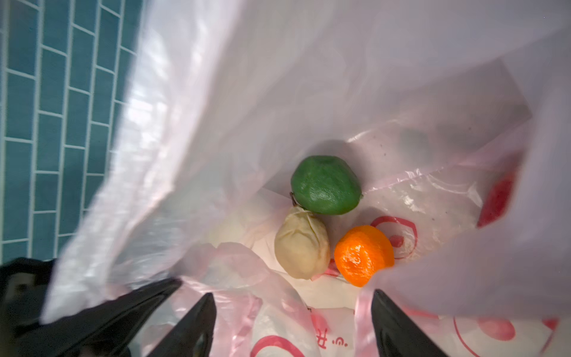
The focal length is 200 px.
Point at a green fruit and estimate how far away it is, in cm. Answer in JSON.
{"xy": [326, 185], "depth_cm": 22.3}
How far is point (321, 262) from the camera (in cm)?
22.8
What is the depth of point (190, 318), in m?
0.074
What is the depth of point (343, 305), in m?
0.258
